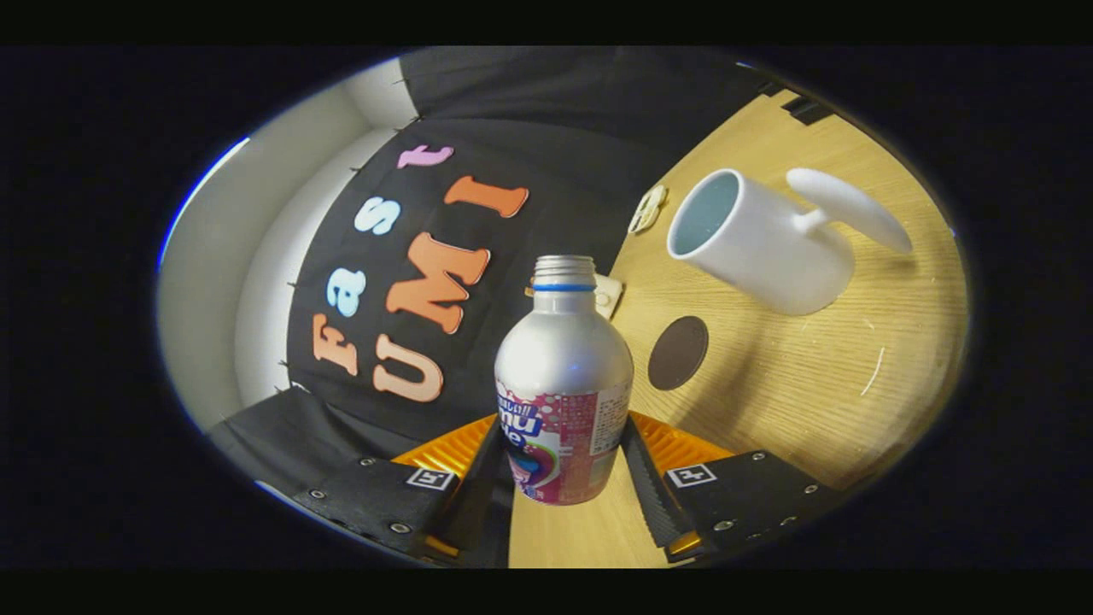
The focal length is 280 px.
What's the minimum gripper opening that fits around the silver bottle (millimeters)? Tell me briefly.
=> Approximately 57 mm.
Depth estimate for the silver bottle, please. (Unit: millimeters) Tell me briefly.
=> Depth: 100 mm.
